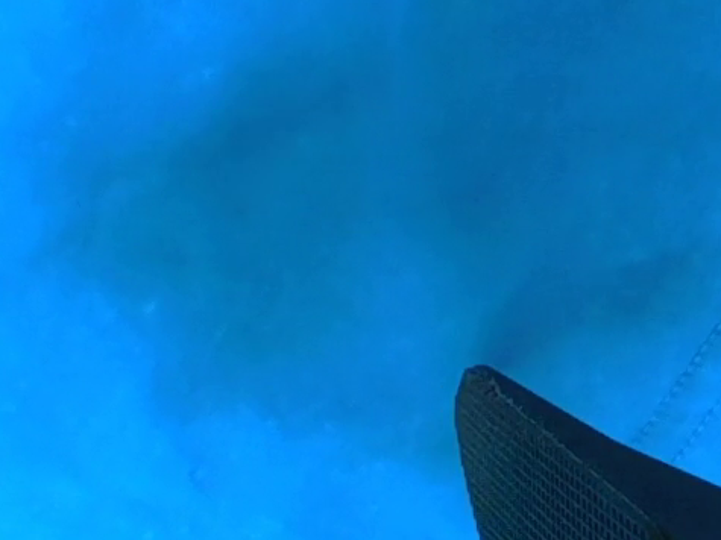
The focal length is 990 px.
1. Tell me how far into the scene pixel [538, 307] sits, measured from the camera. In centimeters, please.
It's about 16.3 cm away.
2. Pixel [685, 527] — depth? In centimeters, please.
I'd say 9.1 cm.
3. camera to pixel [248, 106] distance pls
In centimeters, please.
15.0 cm, roughly.
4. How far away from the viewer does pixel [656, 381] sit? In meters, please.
I'd say 0.168 m.
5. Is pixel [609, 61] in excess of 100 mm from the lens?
Yes
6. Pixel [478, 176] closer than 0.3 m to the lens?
Yes
